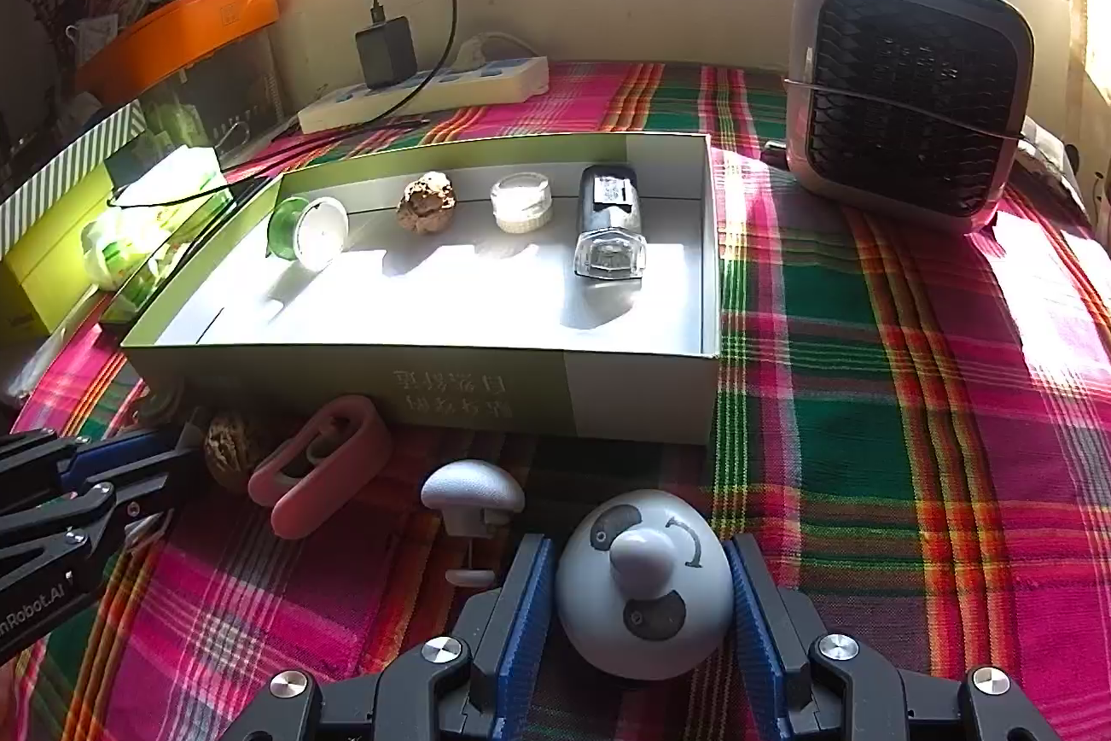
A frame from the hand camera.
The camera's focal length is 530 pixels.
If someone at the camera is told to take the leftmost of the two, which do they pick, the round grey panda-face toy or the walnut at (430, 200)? the walnut
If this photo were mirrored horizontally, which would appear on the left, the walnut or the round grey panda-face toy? the round grey panda-face toy
